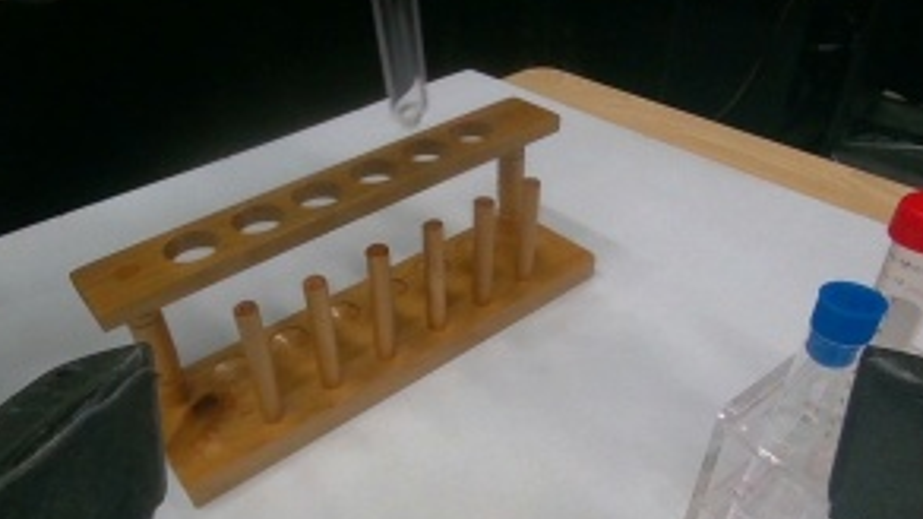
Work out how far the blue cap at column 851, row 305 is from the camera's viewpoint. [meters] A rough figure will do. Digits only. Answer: 0.18
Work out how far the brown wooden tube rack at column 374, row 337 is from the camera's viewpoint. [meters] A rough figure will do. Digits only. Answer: 0.32
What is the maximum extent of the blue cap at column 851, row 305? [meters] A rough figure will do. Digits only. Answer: 0.02
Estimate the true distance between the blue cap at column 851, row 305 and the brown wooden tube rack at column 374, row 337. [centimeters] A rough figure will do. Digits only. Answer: 19
